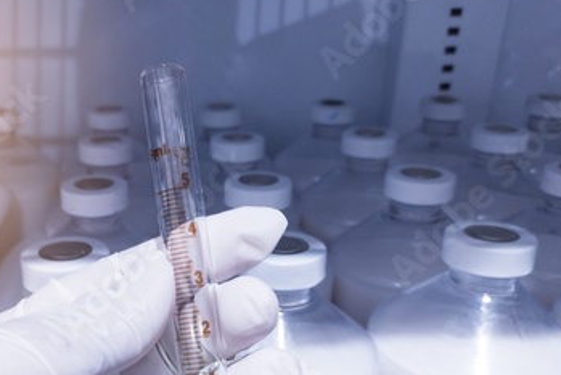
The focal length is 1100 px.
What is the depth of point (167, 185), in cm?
32.6
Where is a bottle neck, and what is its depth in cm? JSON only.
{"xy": [484, 284], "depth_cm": 37.3}
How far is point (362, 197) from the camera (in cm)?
46.1
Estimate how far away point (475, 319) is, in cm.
36.5
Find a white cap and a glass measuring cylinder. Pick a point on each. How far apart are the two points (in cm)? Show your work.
White cap: pixel (489, 250), depth: about 33.9 cm
Glass measuring cylinder: pixel (200, 370), depth: about 32.4 cm
Gap in the image plane: about 9.6 cm
Depth gap = 33.9 - 32.4 = 1.5 cm
Distance = sqrt(gap in the image plane^2 + depth gap^2) = sqrt(9.6^2 + 1.5^2) = 9.7 cm
